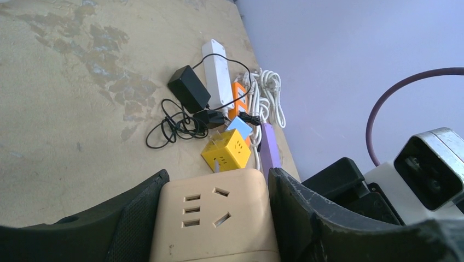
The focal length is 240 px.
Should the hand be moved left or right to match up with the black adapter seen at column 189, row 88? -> Left.
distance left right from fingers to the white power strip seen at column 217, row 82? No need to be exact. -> 3 centimeters left.
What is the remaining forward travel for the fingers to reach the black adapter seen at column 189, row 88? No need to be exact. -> Roughly 24 centimeters.
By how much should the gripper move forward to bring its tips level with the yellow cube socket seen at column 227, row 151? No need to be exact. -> Roughly 16 centimeters.
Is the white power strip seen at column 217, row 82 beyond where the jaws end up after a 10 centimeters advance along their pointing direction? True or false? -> True.
